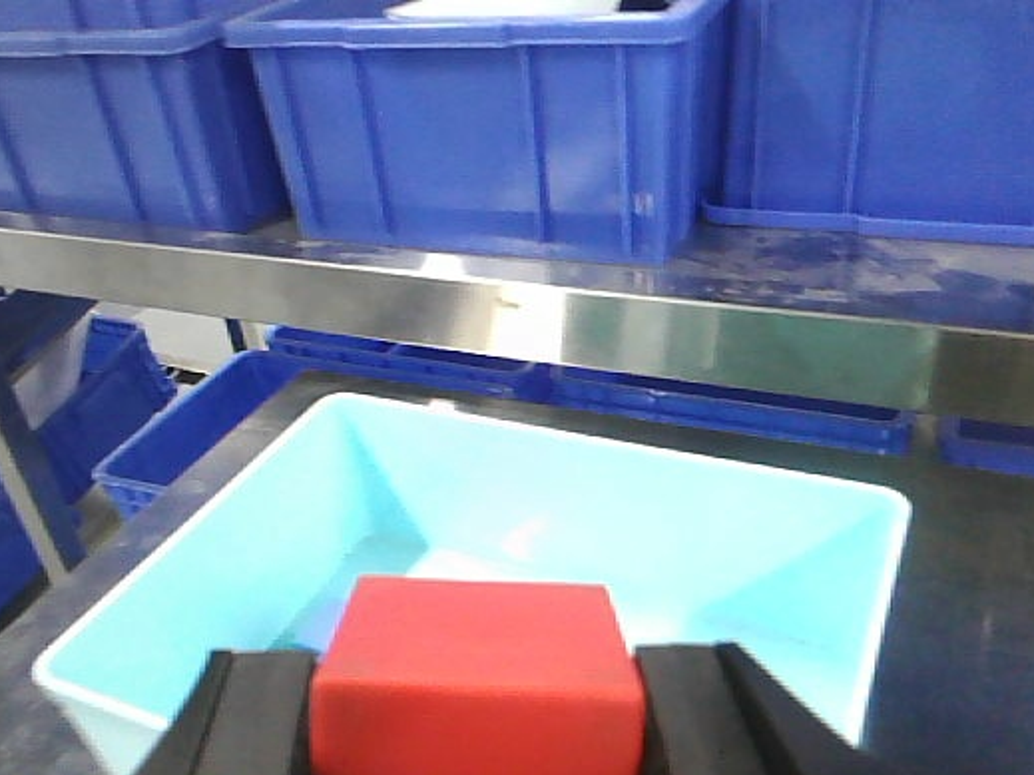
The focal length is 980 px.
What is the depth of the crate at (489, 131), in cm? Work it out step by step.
True size ≈ 33.2 cm
Edges: (275, 131), (720, 131)
Apparent size = 720 − 275 = 445 px
Distance from the camera = focal length × true size / apparent size = 980 × 33.2 / 445 = 73.1 cm
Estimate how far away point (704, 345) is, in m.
0.62
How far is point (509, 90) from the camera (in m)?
0.66
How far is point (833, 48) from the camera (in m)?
0.66
